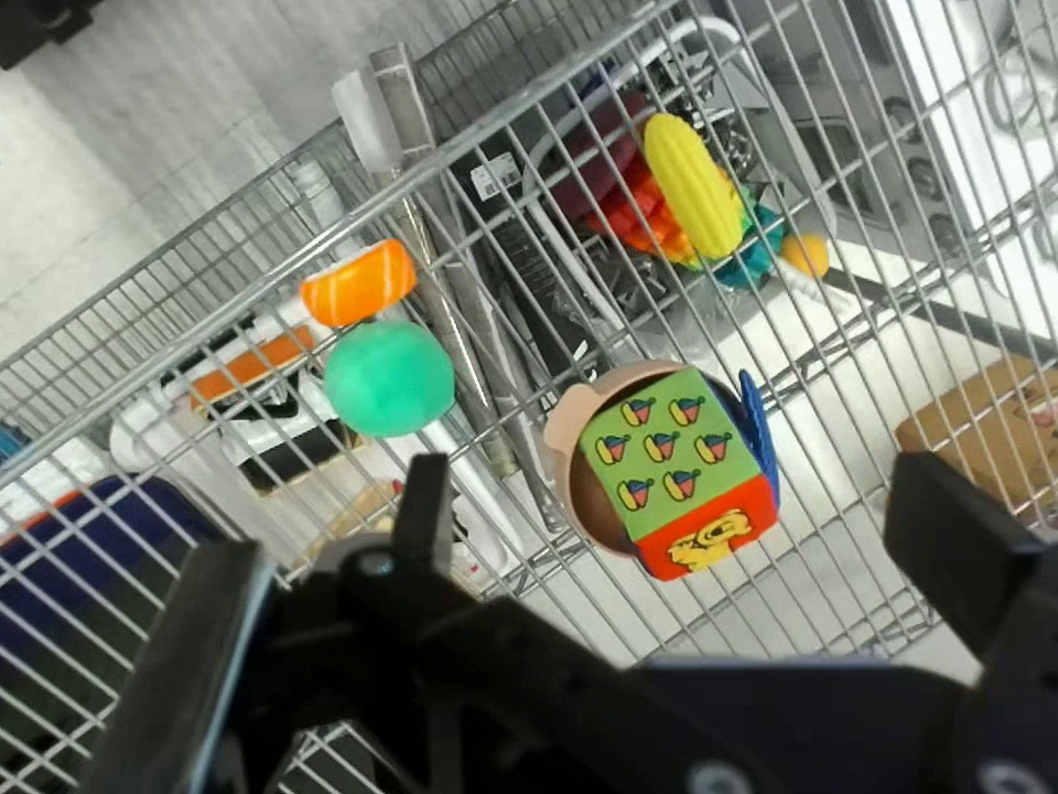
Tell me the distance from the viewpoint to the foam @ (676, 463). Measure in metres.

about 0.429 metres

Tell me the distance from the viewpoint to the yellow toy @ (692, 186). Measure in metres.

about 0.446 metres

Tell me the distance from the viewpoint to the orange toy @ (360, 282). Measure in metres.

about 0.415 metres

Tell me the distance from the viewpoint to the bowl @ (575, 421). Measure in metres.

about 0.452 metres

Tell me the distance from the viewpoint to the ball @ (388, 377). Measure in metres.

about 0.404 metres

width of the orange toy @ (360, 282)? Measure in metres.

about 0.031 metres

